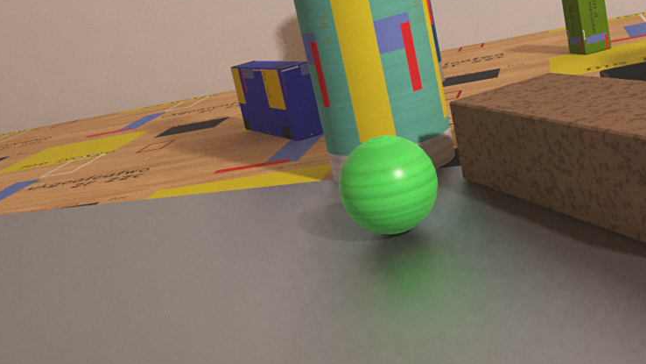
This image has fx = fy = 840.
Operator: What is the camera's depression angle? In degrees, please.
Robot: Approx. 14°
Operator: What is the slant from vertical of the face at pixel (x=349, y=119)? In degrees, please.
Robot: Approx. 0°
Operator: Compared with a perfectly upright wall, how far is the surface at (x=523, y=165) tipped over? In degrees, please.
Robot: Approx. 0°
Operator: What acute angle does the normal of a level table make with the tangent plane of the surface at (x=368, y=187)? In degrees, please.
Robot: Approx. 14°
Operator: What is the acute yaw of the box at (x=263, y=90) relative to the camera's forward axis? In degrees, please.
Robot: Approx. 23°
